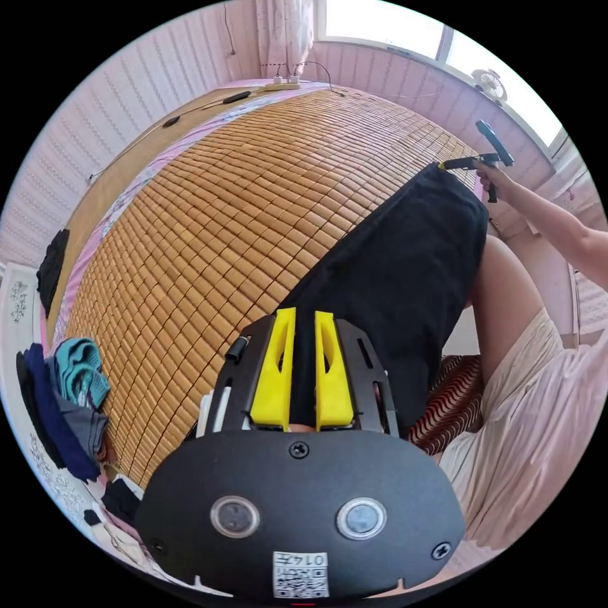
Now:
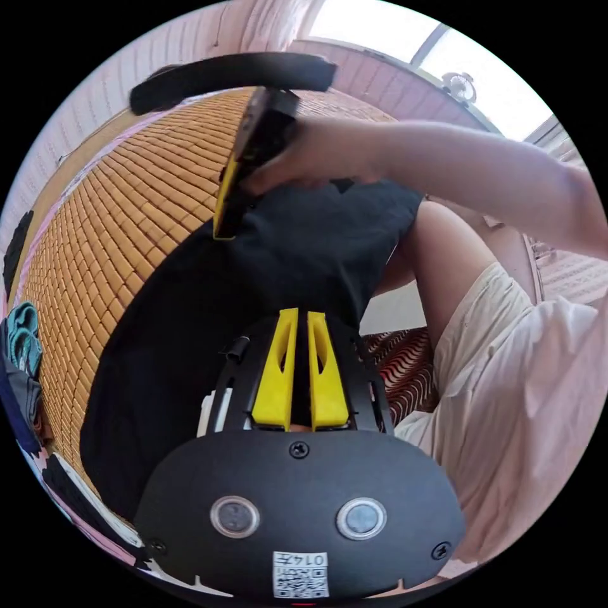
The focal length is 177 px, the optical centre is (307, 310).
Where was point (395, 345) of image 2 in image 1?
[450, 371]
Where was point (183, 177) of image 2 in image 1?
[263, 216]
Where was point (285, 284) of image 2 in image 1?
[389, 345]
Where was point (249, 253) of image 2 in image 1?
[359, 318]
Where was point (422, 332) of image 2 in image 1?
[475, 361]
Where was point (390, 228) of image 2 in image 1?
[462, 276]
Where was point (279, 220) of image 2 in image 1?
[378, 280]
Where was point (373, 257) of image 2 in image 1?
[450, 309]
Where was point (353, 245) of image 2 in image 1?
[436, 300]
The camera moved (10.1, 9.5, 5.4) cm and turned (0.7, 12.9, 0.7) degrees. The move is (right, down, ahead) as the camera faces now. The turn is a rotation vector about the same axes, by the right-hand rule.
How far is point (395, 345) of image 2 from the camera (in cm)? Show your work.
Match in image 1: (450, 371)
Lens distortion: too large to triangulate
Depth ≈ 49.5 cm
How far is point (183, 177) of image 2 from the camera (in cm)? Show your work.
Match in image 1: (263, 216)
Lens distortion: too large to triangulate
Depth ≈ 26.9 cm
